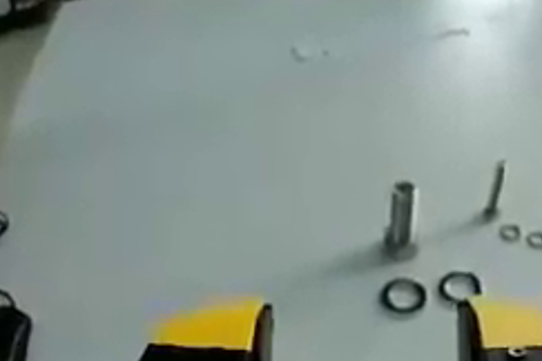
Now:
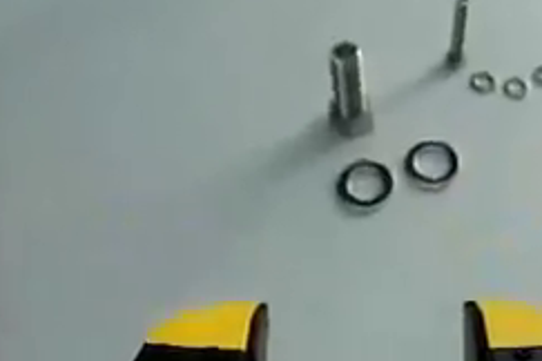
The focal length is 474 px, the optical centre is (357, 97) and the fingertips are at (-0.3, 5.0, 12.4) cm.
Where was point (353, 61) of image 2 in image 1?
[410, 197]
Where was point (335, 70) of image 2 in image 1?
[395, 201]
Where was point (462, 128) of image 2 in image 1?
[489, 266]
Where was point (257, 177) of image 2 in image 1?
[310, 278]
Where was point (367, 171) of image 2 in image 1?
[407, 287]
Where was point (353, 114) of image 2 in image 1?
[403, 241]
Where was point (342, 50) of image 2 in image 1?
[403, 186]
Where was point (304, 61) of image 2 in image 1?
[366, 196]
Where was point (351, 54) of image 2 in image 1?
[409, 191]
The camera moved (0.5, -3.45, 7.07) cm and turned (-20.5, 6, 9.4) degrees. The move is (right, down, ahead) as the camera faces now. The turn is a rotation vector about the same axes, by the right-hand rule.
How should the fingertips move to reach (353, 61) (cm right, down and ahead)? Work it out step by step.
Same point in image 1: (410, 197)
Lens distortion: small
With the camera's turn undone = (410, 197) rotated by (20.5, -6, -9.4) degrees = (361, 20)
Shift in y = 20 - 61 = -41 px
Pixels from centre = 20 - 97 = -77 px
Depth = (focal length * move down - pixels from centre * move ahead) / shift = (474 * (-3.45) - (-77) * 7.07) / (-41) = (-1635.3 - (-544.39)) / (-41) = -1090.91 / (-41) = 26.6 cm
Right of the camera = (x - centre x) * depth / focal length = (353 - 357) * 26.6 / 474 = -0.2 cm
Down from the camera = (y - centre y) * depth / focal length = (61 - 97) * 26.6 / 474 = -2.0 cm
From the fingertips = (right, down, depth) - fingertips = (-0.2, -2.0, 26.6) - (-0.3, 5.0, 12.4) = (0.1, -7.0, 14.2) cm
Would closing now pinch that exact spot? no
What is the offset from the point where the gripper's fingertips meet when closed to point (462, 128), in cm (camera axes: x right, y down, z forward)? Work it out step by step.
Same point in image 1: (489, 266)
Lens distortion: too large to triangulate
Estimated depth ≈ 31.4 cm
Right of the camera ≈ 7.1 cm
Down from the camera ≈ 2.1 cm
From the fingertips = (right, down, depth) - fingertips = (7.1, 2.1, 31.4) - (-0.3, 5.0, 12.4) = (7.4, -2.9, 19.0) cm
Would closing now pinch that exact spot? no
